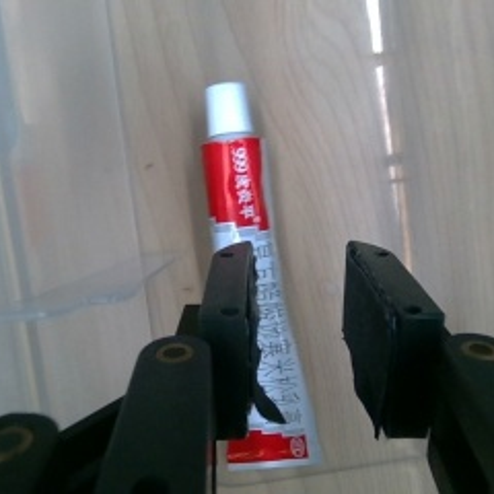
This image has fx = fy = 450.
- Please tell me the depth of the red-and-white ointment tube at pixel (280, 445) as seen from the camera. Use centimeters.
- approximately 15.4 centimeters
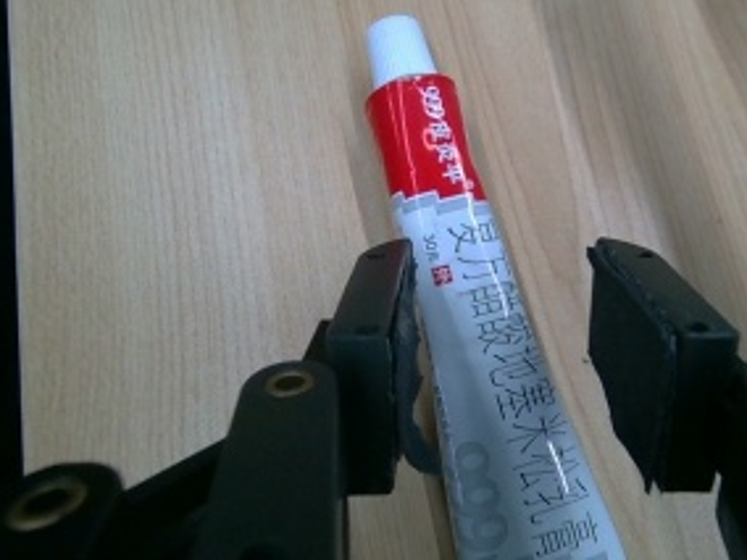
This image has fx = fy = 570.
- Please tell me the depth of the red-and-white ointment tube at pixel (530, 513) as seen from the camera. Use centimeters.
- approximately 10.1 centimeters
